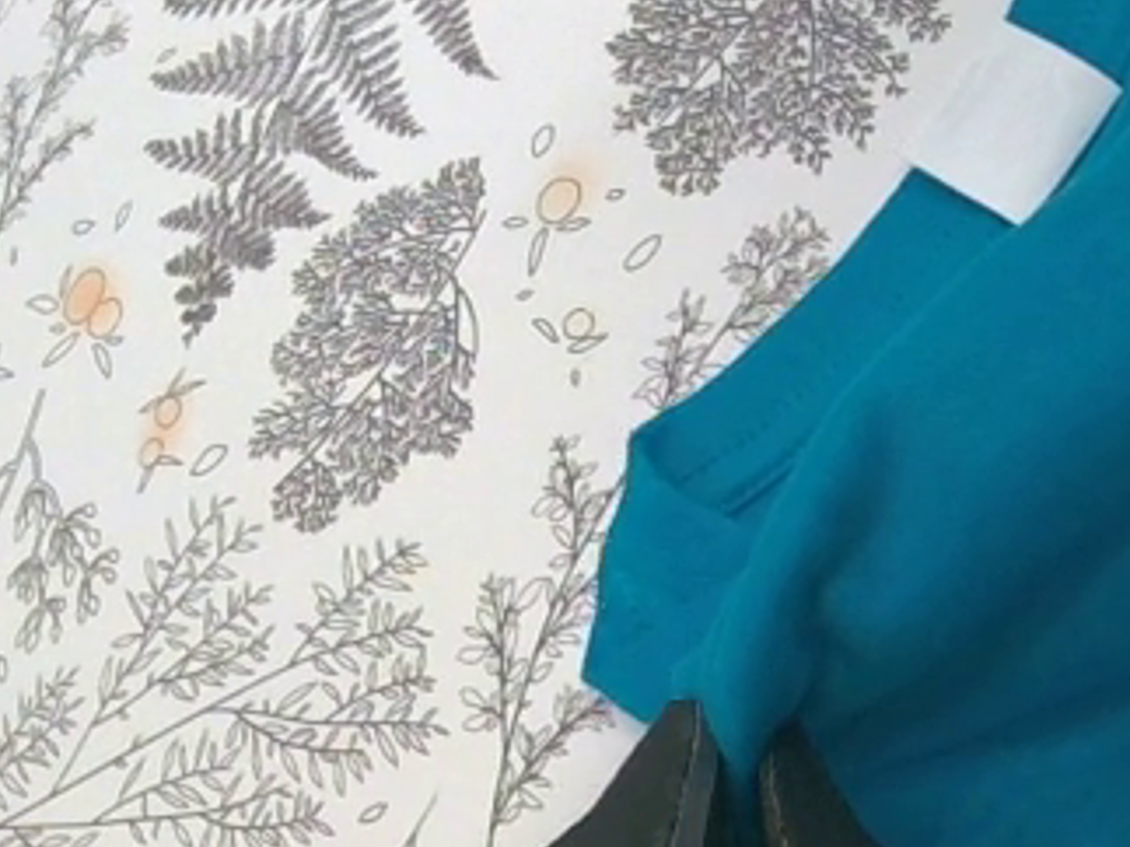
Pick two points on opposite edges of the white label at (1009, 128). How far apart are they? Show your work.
Real size ≈ 2.6 cm
Opposite edges: (964, 193), (1066, 50)
Size in pixels = √((1066 - 964)² + (193 - 50)²) = 176 px
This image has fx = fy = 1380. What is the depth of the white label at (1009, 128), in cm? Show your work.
Distance from the camera = focal length · real size / size in pixels = 1380 · 2.6 / 176 = 20.4 cm
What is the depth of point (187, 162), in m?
0.293
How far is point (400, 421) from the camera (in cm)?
25.1
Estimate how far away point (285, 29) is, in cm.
28.9
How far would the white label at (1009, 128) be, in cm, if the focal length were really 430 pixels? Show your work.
Distance from the camera = focal length · real size / size in pixels = 430 · 2.6 / 176 = 6.4 cm
